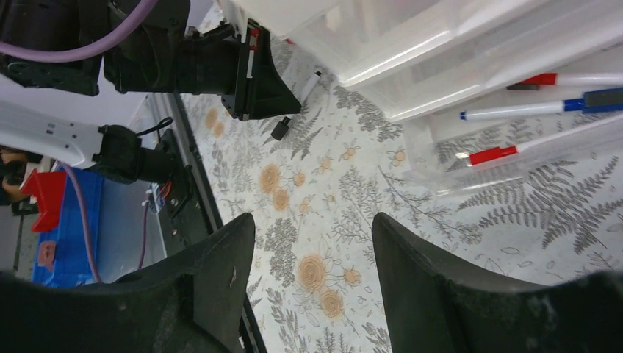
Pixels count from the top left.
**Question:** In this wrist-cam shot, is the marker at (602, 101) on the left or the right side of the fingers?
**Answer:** Right.

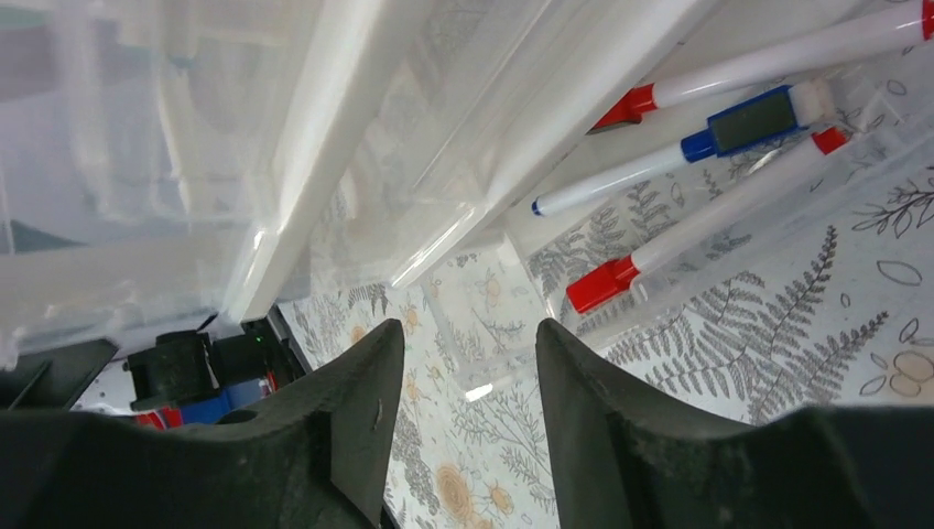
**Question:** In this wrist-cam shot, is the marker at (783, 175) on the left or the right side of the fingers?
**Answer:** Right.

